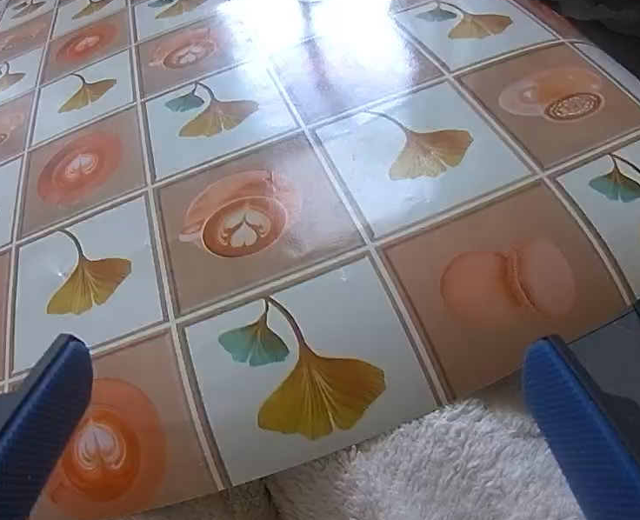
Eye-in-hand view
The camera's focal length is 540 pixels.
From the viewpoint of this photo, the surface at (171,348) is 23.4 centimetres away.
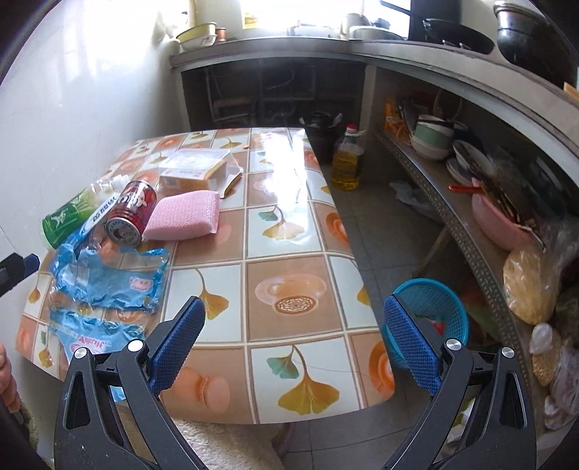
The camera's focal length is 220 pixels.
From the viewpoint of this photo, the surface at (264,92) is 121.0 centimetres away.
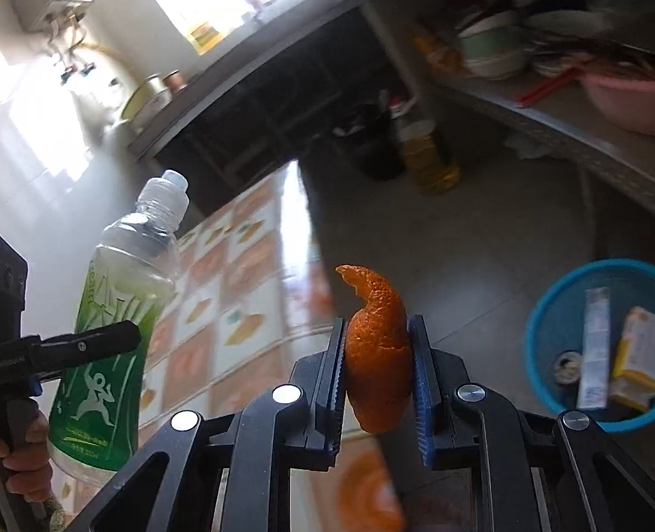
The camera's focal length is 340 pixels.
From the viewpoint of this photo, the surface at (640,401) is 27.5 centimetres away.
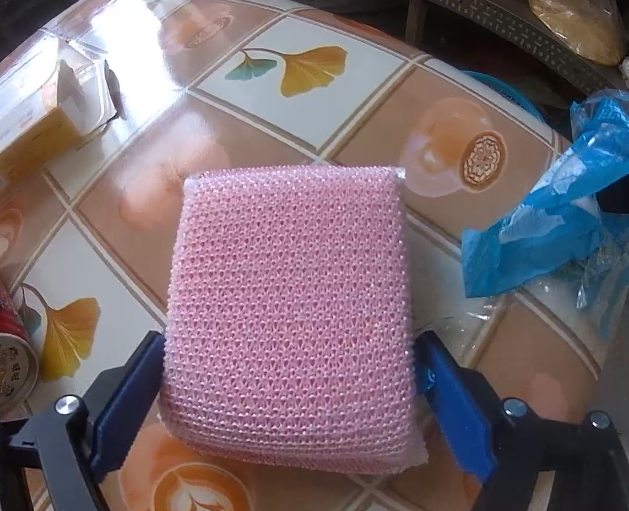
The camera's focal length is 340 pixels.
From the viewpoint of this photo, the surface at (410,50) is 18.2 centimetres away.
